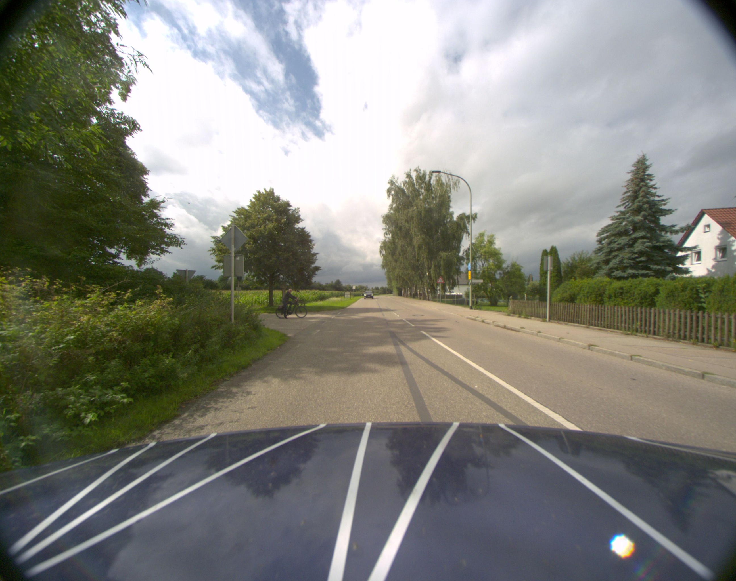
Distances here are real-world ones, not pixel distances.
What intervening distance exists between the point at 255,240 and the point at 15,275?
13.8 metres

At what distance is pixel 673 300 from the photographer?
26.0ft

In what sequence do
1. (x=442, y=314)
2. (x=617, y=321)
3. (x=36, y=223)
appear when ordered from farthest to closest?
(x=442, y=314), (x=617, y=321), (x=36, y=223)

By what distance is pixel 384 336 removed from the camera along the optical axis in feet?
31.5

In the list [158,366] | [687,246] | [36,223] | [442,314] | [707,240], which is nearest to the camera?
[158,366]

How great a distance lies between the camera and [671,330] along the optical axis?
691cm

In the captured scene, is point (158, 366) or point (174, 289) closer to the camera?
point (158, 366)

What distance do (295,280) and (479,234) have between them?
21.4 m

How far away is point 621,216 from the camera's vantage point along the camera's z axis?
71.0 ft

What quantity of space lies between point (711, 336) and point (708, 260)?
25.8 meters

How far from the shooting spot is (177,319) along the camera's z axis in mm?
4571

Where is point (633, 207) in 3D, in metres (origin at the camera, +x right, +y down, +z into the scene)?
(21.61, -7.06, 21.19)

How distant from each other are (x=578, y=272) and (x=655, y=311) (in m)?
22.5

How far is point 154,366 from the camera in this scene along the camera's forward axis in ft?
14.2

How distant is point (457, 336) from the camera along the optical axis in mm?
9350

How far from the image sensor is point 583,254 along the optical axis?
3317 cm

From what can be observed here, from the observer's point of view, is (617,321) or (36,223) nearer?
(36,223)

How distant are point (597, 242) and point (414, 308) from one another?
17.1m

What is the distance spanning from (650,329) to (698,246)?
26.0 metres

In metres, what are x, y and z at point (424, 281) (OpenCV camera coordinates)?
(7.44, -1.59, 34.85)

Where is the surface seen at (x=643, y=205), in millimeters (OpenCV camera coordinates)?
(21554, -6921, 20370)

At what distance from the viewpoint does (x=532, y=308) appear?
12.6m

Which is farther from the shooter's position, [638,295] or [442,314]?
[442,314]
